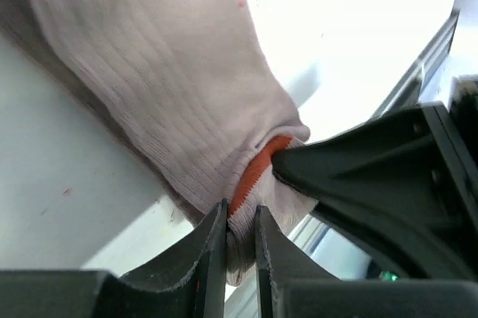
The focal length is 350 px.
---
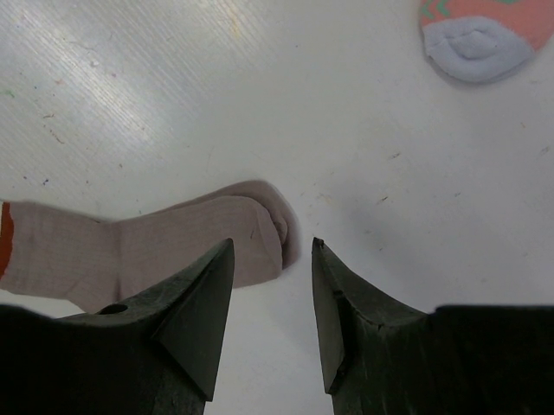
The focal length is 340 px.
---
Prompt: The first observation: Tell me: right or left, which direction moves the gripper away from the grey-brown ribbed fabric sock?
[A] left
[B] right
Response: [B] right

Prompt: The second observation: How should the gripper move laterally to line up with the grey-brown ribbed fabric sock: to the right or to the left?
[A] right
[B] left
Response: [B] left

